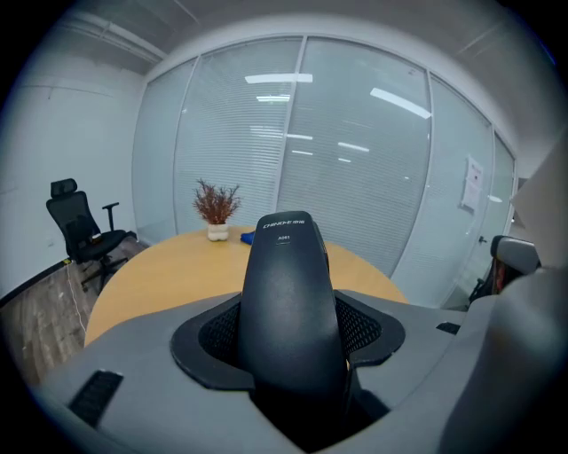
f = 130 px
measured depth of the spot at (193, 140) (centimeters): 89
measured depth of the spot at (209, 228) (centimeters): 53
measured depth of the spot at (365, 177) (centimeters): 79
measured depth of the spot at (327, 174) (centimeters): 82
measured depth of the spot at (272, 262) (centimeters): 8
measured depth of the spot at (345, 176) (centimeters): 81
